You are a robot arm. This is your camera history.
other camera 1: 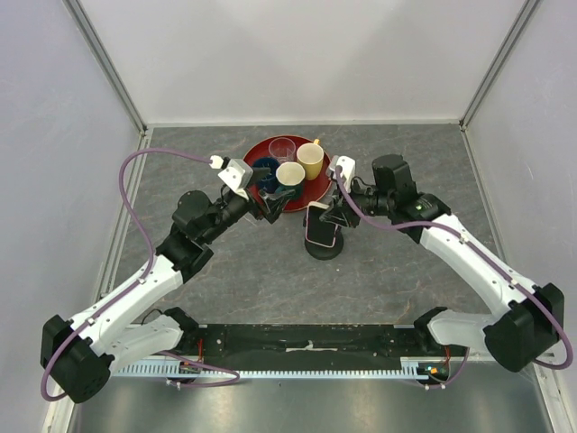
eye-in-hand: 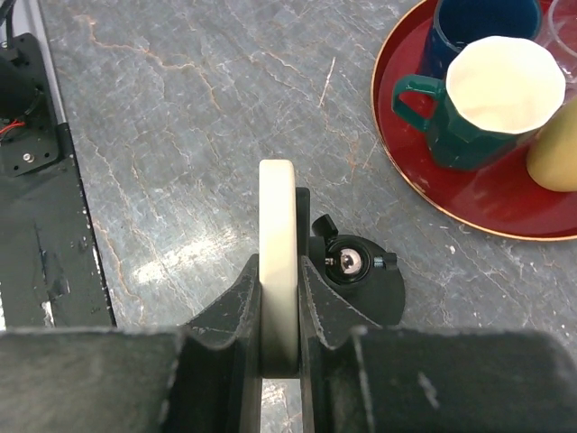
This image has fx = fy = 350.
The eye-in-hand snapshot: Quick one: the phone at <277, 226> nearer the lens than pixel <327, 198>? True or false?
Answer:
True
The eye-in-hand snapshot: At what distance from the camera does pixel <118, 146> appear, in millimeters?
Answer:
419 millimetres
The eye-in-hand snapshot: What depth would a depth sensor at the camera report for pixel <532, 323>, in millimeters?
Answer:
325 millimetres
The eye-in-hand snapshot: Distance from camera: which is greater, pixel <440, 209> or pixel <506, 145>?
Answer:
Pixel <440, 209>
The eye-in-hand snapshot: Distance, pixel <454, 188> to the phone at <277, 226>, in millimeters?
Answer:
303 millimetres
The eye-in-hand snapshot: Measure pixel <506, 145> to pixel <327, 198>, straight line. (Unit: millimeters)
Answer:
169 millimetres
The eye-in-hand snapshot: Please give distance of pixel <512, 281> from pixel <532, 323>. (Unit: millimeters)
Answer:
41 millimetres
